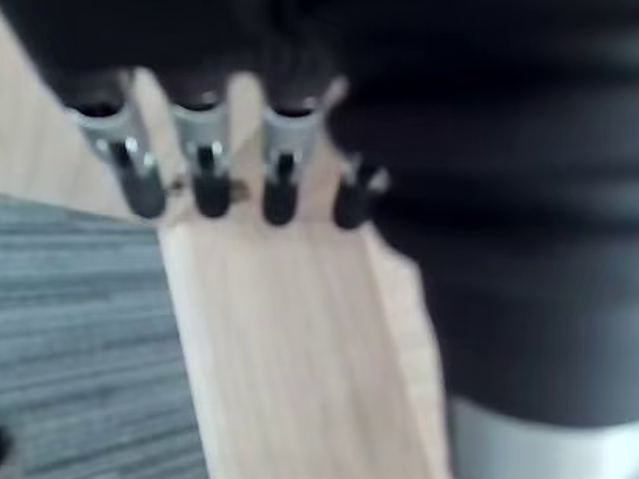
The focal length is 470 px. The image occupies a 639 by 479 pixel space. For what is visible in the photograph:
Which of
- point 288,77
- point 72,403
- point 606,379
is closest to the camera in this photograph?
point 606,379

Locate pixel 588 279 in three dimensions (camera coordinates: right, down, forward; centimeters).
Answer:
(2.2, 0.4, 4.3)

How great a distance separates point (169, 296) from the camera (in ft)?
2.095

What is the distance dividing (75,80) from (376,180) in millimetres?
54

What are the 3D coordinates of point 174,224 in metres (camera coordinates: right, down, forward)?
(-0.194, -0.021, 0.622)

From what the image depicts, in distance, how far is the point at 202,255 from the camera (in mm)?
620

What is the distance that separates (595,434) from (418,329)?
716 millimetres

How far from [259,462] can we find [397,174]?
593 millimetres

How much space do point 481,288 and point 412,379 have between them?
2.459 feet

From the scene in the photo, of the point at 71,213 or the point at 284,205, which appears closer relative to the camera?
the point at 284,205

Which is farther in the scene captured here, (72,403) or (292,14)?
(72,403)

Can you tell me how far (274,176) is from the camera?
0.147m

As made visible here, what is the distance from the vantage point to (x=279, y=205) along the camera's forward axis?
16.1cm

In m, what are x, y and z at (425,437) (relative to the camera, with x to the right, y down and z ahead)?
(0.163, 0.306, 0.725)

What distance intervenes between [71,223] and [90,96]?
57.2 cm

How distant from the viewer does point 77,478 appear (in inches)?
19.10

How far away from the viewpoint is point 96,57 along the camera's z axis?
65 mm

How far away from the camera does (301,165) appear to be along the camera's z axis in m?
0.144

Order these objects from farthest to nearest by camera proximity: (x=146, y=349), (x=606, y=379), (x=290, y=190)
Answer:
(x=146, y=349) → (x=290, y=190) → (x=606, y=379)

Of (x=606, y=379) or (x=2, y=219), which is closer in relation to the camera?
(x=606, y=379)

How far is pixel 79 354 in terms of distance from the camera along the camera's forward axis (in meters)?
0.536

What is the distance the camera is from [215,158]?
0.149 metres

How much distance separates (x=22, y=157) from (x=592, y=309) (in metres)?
0.510
